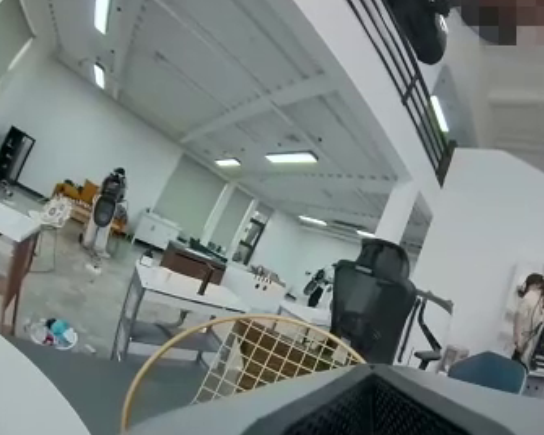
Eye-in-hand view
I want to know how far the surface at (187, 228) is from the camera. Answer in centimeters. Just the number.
654
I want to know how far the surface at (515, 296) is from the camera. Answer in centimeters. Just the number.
167
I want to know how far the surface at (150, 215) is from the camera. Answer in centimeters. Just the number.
605
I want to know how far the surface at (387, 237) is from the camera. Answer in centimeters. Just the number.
263
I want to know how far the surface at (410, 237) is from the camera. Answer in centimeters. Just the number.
456
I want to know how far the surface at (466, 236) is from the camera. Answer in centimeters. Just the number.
250
